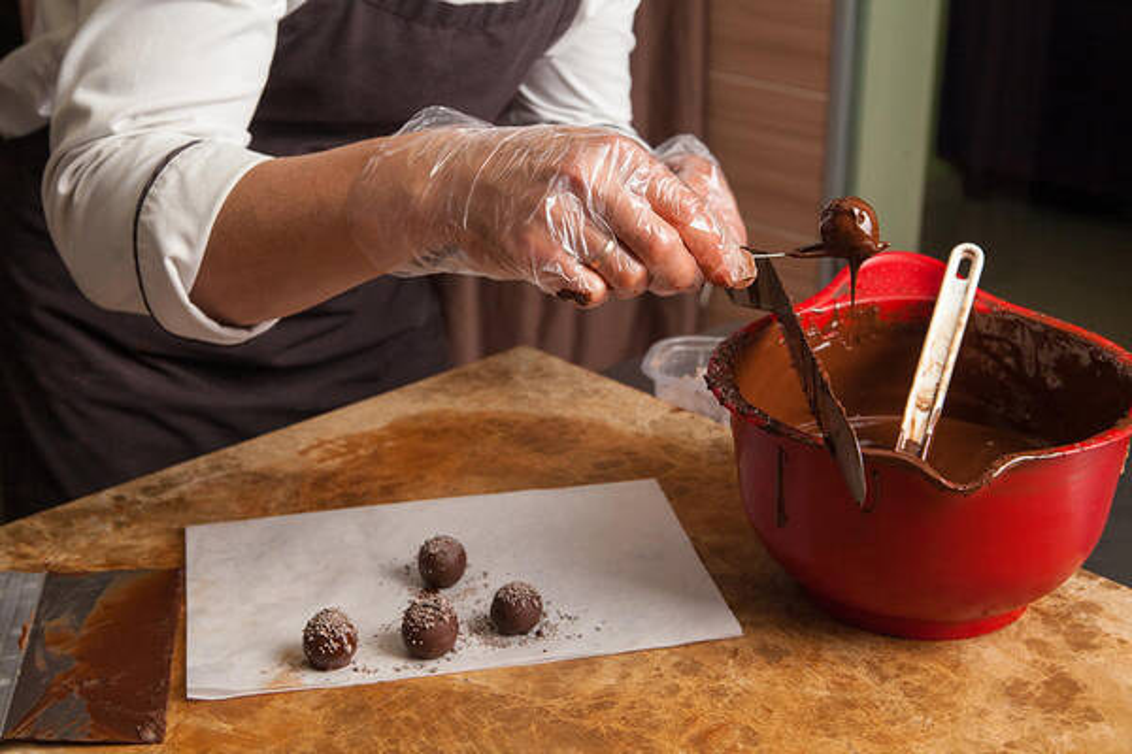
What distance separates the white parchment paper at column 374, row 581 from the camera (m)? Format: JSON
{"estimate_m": 0.934}
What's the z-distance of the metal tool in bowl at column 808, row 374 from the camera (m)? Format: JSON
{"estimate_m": 0.867}
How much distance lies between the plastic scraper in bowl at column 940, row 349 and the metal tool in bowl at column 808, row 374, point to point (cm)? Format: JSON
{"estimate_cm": 10.0}
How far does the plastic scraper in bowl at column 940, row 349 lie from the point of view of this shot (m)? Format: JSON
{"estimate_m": 0.929}
